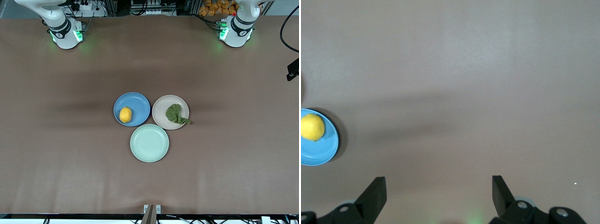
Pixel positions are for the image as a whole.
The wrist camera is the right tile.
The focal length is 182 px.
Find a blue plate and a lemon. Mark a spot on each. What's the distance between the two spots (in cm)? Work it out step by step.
Blue plate: at (325, 147), depth ≈ 61.7 cm
Lemon: at (311, 126), depth ≈ 55.1 cm
Offset across the image ≈ 7.6 cm
Depth offset = 61.7 − 55.1 = 6.6 cm
Distance = √(offset across the image² + depth offset²) = √(7.6² + 6.6²) = 10.1 cm
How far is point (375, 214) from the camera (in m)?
0.129
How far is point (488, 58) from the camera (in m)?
0.551
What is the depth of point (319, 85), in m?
0.574
